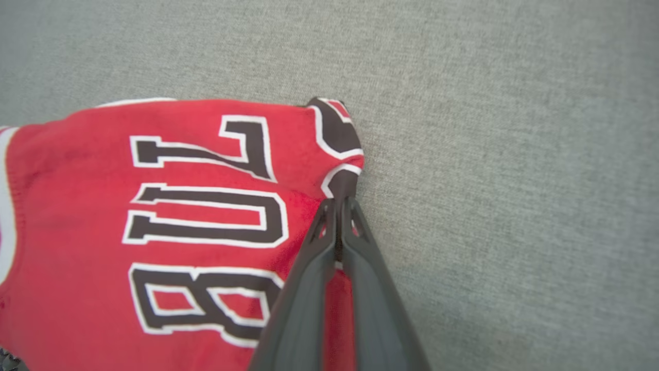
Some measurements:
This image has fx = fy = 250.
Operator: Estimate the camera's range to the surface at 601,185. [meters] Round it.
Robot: 0.10 meters
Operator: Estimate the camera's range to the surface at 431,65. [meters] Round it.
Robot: 0.12 meters
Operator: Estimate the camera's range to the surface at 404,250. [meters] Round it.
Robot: 0.11 meters
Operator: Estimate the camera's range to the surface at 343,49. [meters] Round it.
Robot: 0.13 meters
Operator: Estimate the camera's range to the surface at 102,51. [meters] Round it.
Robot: 0.18 meters
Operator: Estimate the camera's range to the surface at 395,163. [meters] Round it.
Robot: 0.12 meters
